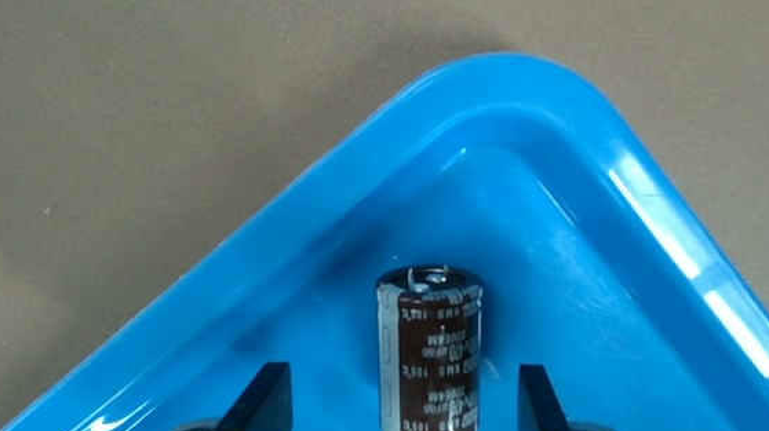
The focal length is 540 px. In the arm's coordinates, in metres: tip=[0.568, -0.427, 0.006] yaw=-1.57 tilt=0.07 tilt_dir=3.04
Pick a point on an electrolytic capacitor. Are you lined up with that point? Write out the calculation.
Electrolytic capacitor: pixel (433, 358)
Spot straight below the gripper: (403, 404)
Error right in the picture ≈ 0.010 m
Error up in the picture ≈ 0.025 m
Picture right, in the arm's axes = (cos(yaw), sin(yaw)) = (cos(-1.57), sin(-1.57)) = (0.001, -1.000)
Picture up, in the arm's axes = (-sin(yaw), cos(yaw)) = (1.000, 0.001)
Move = error right · picture right + error up · picture up = 0.010 · (0.001, -1.000) + 0.025 · (1.000, 0.001) = (0.025, -0.010) m
Target = tip + move = (0.568, -0.427) + (0.025, -0.010) = (0.593, -0.437) m
Length of the move = √(0.025² + (-0.010)²) = 0.027 m
Lined up (within 0.02 m)? 0.027 ≥ 0.02, so no
